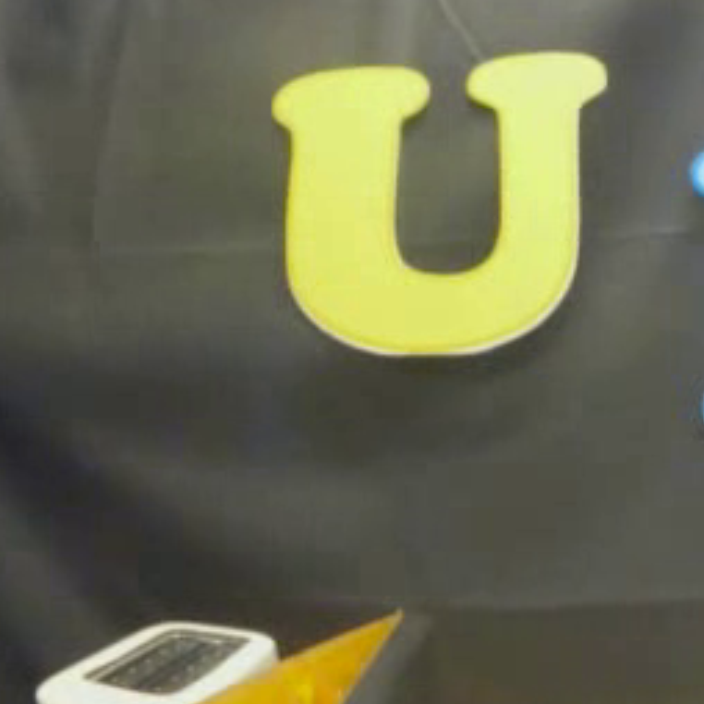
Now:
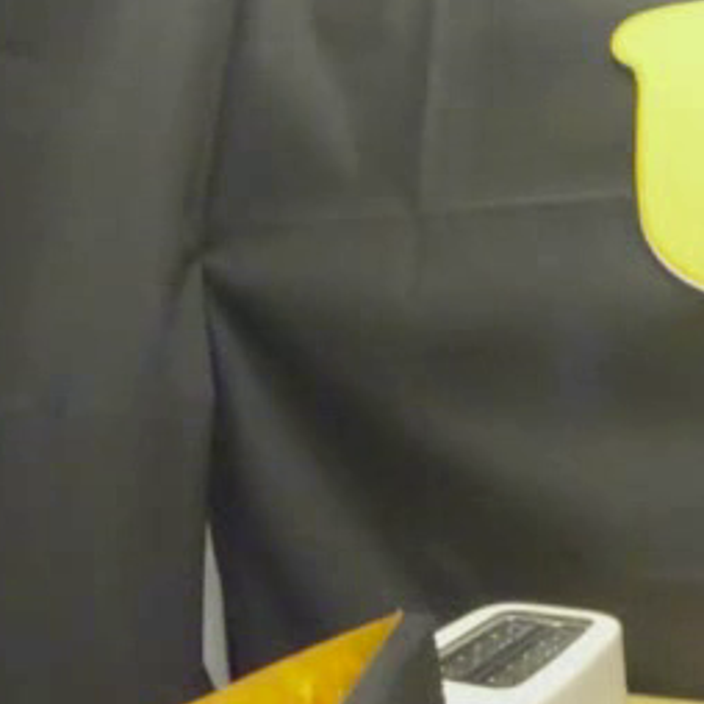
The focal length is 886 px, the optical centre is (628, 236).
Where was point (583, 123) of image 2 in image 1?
[246, 176]
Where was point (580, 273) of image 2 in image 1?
[233, 317]
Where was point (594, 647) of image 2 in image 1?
[241, 665]
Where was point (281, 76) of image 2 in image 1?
out of view
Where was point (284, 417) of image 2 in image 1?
out of view
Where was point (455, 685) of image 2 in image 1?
[118, 696]
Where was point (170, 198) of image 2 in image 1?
out of view
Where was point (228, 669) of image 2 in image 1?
out of view
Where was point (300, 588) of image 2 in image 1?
out of view
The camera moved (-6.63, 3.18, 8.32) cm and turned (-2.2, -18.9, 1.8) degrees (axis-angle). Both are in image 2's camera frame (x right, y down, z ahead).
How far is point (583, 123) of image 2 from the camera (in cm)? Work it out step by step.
In image 1: (246, 176)
Lens distortion: too large to triangulate
Estimated depth ≈ 90.4 cm
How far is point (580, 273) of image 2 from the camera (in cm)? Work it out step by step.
In image 1: (233, 317)
Lens distortion: too large to triangulate
Estimated depth ≈ 87.4 cm
